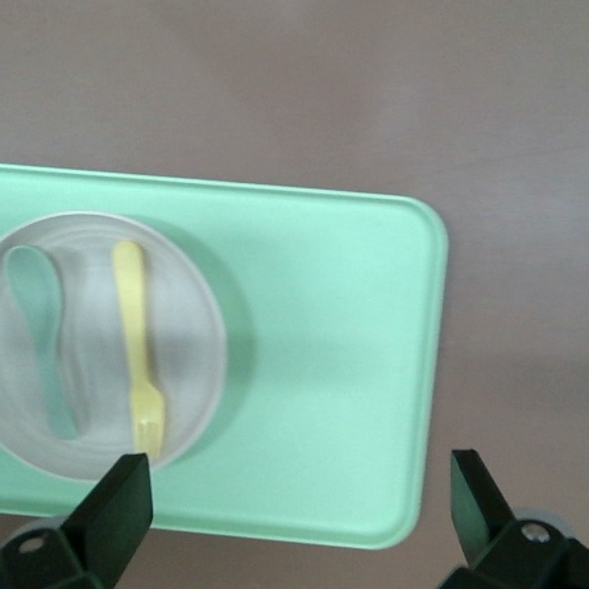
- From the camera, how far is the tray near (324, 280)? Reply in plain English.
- 14.7 inches from the camera.
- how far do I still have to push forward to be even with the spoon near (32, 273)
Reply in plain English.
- Something like 8.2 inches.
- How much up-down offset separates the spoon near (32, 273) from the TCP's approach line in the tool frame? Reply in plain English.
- I'd say 1.5 inches up.
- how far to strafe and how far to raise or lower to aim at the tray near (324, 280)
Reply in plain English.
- Move the gripper 0.2 inches right and 1.2 inches up.
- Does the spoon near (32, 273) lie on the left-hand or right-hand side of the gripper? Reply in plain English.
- For the spoon near (32, 273), it's left.
